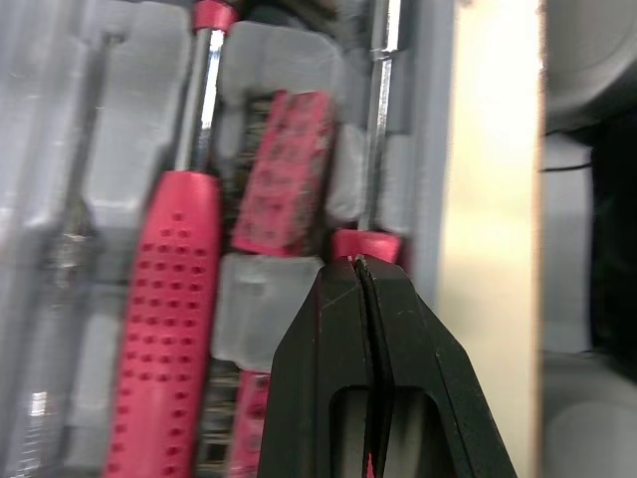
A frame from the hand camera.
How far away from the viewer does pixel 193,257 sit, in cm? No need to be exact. 10 cm.
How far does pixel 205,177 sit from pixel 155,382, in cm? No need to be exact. 6 cm.
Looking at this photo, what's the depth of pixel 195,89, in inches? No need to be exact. 4 in.
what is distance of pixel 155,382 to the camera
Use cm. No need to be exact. 10 cm.
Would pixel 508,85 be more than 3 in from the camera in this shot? Yep.
